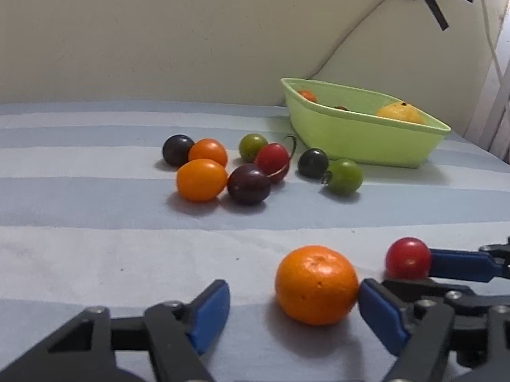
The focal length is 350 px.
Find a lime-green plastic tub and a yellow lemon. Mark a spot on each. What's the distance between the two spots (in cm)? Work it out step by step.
Lime-green plastic tub: pixel (360, 136), depth ≈ 31.3 cm
Yellow lemon: pixel (402, 111), depth ≈ 34.8 cm
Offset across the image ≈ 6.5 cm
Depth offset = 34.8 − 31.3 = 3.5 cm
Total distance = √(offset across the image² + depth offset²) = √(6.5² + 3.5²) = 7.4 cm
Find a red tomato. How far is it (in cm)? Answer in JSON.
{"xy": [407, 257], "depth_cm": 18.0}
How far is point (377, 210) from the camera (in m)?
0.27
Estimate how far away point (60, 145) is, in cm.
25.6
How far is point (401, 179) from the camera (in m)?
0.33
